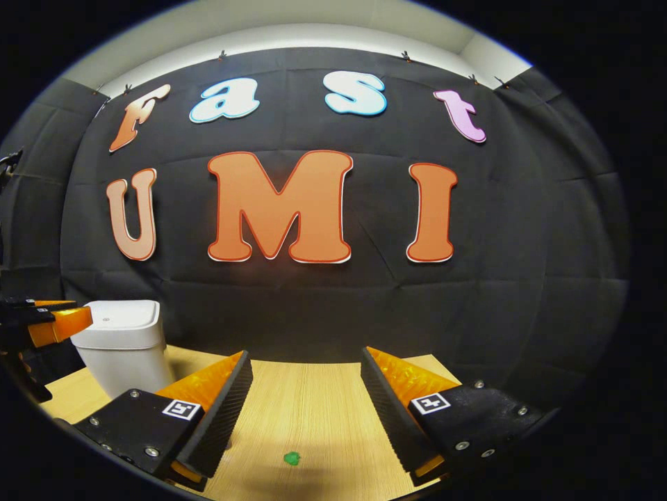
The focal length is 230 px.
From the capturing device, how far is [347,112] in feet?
1.570

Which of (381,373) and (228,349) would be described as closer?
(381,373)

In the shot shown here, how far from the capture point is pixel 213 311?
52.4 cm

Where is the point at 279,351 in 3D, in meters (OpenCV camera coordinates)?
(-0.146, 0.333, 0.571)

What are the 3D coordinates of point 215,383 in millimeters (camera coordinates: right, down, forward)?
(-61, 83, 89)

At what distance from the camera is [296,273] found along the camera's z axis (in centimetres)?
53.2

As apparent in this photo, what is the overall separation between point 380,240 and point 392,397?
1.623 ft

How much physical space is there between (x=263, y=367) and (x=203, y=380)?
57.4 centimetres

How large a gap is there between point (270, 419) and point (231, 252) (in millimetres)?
460

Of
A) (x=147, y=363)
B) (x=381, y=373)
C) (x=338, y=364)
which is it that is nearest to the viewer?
(x=381, y=373)

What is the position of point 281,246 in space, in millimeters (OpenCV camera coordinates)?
(-121, -10, 512)

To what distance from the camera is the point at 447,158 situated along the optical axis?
53.4cm

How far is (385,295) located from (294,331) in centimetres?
27.3

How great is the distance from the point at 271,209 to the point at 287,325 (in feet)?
1.112

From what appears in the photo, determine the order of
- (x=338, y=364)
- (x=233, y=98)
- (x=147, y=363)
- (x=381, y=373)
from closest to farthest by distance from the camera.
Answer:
(x=381, y=373), (x=147, y=363), (x=233, y=98), (x=338, y=364)

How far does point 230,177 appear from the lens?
45.8 centimetres

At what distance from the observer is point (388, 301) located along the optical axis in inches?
23.56

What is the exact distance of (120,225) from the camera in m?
0.434

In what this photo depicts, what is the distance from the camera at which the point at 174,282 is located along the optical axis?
495mm

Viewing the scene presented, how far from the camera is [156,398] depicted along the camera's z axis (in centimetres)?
5.3

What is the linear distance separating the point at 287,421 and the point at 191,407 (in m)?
0.454

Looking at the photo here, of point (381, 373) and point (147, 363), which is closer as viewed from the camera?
point (381, 373)
